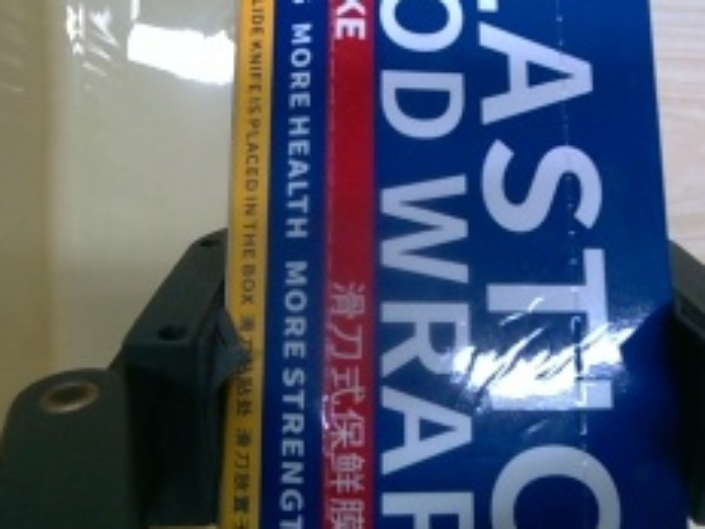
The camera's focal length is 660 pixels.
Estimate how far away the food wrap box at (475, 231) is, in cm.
8.3
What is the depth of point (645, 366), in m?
0.080
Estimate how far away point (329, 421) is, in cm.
7.7
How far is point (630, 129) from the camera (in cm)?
8.6
